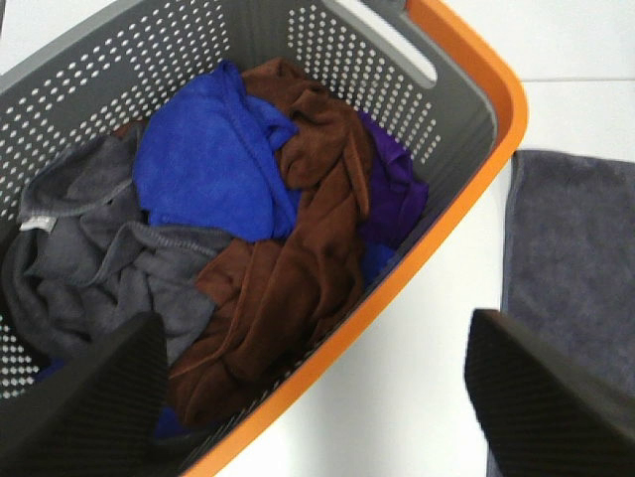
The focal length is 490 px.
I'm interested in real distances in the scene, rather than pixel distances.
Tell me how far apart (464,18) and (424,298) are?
0.321 meters

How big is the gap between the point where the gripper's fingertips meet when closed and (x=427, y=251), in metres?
0.151

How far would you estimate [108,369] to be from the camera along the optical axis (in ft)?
0.294

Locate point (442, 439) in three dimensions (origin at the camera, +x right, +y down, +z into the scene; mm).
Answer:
(105, 186, 412)

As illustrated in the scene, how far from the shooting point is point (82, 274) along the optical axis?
1.221 ft

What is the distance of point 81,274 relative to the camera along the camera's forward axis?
37.2 centimetres

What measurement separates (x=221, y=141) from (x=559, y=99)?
1.184 feet

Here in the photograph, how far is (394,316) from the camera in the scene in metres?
0.441

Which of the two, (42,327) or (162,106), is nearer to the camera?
(42,327)

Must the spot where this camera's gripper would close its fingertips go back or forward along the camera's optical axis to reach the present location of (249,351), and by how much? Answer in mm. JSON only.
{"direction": "forward", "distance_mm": 226}

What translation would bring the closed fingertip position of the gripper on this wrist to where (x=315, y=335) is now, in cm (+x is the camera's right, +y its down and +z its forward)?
(0.0, 5.6, 24.1)

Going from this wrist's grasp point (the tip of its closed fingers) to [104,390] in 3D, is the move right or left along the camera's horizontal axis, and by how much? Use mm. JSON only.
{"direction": "left", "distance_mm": 38}

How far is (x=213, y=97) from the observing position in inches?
16.19

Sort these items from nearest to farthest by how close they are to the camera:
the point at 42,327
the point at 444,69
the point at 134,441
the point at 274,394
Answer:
the point at 134,441, the point at 274,394, the point at 444,69, the point at 42,327

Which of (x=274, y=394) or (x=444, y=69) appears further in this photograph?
(x=444, y=69)

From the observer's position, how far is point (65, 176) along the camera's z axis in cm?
39.8

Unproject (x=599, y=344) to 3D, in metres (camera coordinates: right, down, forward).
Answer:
(0.253, 0.113, 0.441)

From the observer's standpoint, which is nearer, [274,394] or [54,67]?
[274,394]

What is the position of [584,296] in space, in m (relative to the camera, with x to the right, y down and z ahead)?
(0.248, 0.073, 0.455)

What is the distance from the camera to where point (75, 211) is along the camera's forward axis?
1.279ft

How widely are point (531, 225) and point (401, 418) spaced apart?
0.219 m

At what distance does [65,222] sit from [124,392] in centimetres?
33.3

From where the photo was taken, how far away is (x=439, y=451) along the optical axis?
1.343ft

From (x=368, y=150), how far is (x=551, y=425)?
0.353 m

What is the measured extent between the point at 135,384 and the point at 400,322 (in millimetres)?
362

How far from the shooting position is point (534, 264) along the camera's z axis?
462 millimetres

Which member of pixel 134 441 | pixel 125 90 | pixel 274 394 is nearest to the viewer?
pixel 134 441
